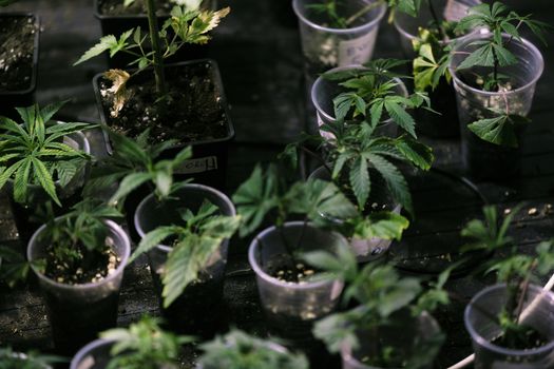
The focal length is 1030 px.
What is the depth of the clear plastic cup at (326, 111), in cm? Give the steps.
Endpoints: (310, 95), (408, 95)
Real span ~ 28.7 cm
Apparent span = 408 - 310 = 98 px
Depth = focal length * real span / apparent span = 1030 * 28.7 / 98 = 301.6 cm
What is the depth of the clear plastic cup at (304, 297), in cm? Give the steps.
Endpoints: (298, 221), (298, 335)
Real span ~ 28.2 cm
Apparent span = 335 - 221 = 114 px
Depth = focal length * real span / apparent span = 1030 * 28.2 / 114 = 254.8 cm
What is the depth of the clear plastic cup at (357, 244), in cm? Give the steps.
Endpoints: (321, 165), (376, 258)
Real span ~ 28.8 cm
Apparent span = sqrt((376 - 321)**2 + (258 - 165)**2) = 108 px
Depth = focal length * real span / apparent span = 1030 * 28.8 / 108 = 274.7 cm
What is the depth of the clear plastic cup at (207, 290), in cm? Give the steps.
Endpoints: (194, 184), (175, 332)
Real span ~ 39.0 cm
Apparent span = sqrt((194 - 175)**2 + (332 - 184)**2) = 149 px
Depth = focal length * real span / apparent span = 1030 * 39.0 / 149 = 269.6 cm
